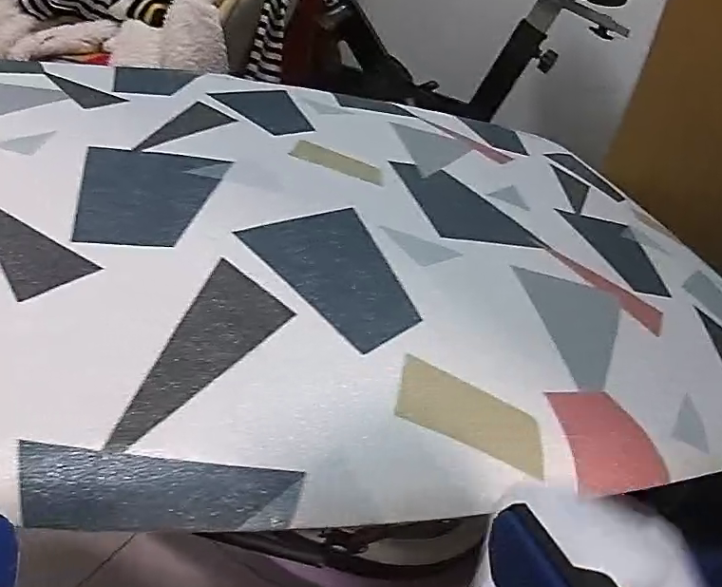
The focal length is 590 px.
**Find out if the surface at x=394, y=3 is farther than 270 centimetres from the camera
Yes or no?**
No.

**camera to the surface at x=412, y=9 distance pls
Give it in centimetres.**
Approximately 144.0 centimetres.

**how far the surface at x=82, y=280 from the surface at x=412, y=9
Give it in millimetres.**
Approximately 1409 millimetres.

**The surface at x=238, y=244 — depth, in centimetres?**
I'd estimate 36.4 centimetres.

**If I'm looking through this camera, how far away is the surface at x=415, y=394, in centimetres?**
It's 29.8 centimetres away.

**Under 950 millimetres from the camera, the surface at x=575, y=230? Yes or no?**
Yes.

